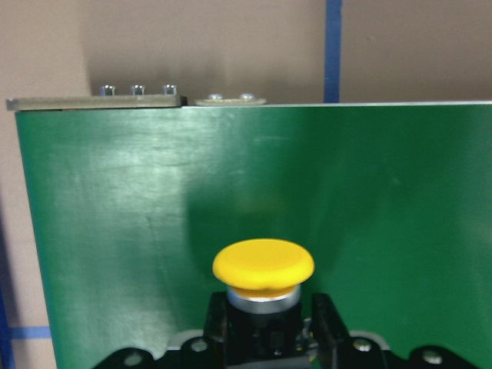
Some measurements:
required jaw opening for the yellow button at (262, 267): 0.041 metres
